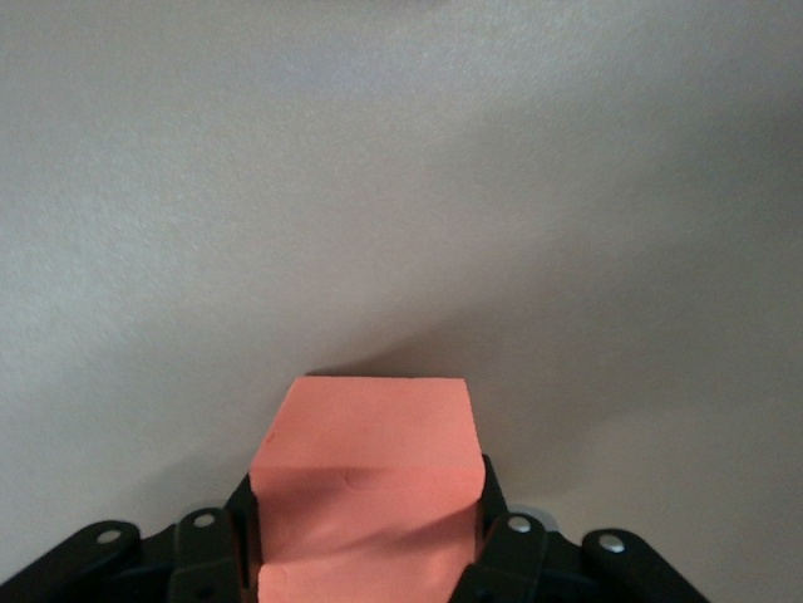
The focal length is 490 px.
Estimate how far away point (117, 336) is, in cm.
17.7
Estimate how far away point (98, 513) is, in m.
0.195
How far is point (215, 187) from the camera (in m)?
0.164
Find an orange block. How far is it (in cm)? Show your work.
Position in the image: (369, 471)
Endpoints: (254, 489), (481, 489)
Size in the image = 481 − 254 = 227 px
True size ≈ 5.7 cm
Depth = focal length × true size ÷ size in the image = 490 × 5.7 ÷ 227 = 12.3 cm
